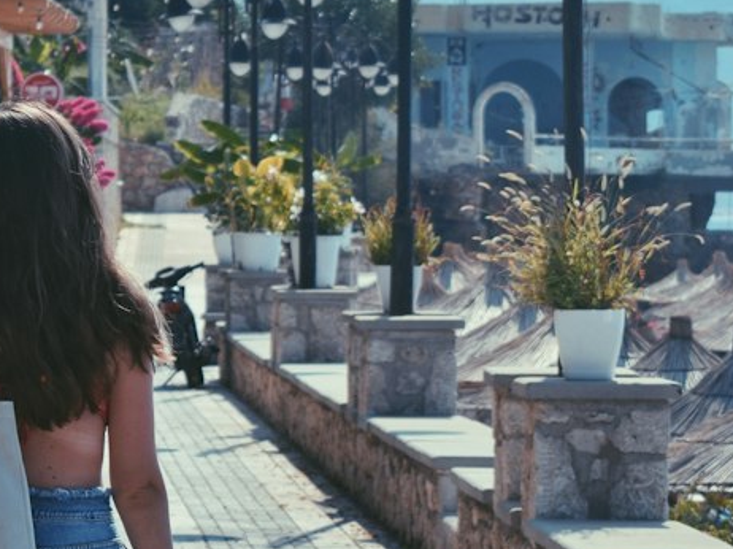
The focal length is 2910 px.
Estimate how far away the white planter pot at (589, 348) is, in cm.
1138.3
